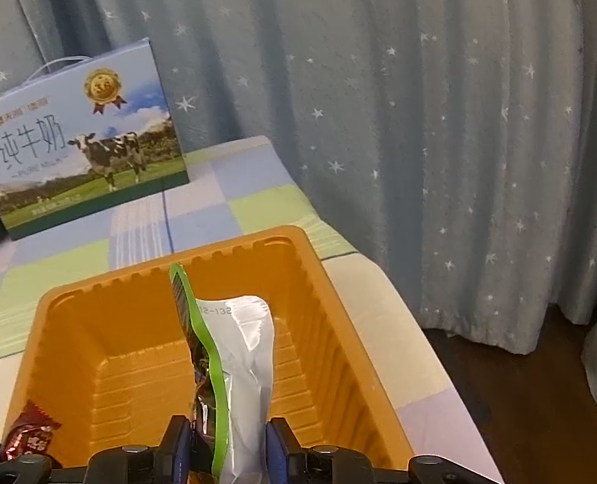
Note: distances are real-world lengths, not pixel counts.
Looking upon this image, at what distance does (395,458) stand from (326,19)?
76.0 centimetres

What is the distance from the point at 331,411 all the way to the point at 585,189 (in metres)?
1.15

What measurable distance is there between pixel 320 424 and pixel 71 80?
1.667ft

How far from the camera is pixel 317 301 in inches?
11.71

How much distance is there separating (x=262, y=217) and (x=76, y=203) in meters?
0.27

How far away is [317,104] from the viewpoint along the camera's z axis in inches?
33.51

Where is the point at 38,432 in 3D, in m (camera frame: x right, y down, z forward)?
(-0.103, 0.074, 0.157)

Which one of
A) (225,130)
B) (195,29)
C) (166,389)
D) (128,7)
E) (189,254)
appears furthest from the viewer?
(225,130)

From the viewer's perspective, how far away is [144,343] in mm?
362

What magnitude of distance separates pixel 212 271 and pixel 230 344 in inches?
9.11

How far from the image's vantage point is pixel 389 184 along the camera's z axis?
3.215 feet

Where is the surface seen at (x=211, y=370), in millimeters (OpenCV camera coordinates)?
(-25, 36, 129)

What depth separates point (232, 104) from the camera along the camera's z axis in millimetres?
804

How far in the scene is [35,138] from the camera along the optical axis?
546mm

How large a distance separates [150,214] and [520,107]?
0.81 metres

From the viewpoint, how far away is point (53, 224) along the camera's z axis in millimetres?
601

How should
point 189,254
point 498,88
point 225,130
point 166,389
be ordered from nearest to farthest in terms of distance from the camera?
point 166,389, point 189,254, point 225,130, point 498,88

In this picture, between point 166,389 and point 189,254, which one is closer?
point 166,389

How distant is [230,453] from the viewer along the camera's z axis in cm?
11.6

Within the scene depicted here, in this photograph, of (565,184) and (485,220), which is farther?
(485,220)

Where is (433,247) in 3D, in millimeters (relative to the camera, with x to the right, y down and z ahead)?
(343, 8, 1173)

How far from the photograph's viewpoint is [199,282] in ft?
1.18

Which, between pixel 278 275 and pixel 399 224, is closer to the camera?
pixel 278 275
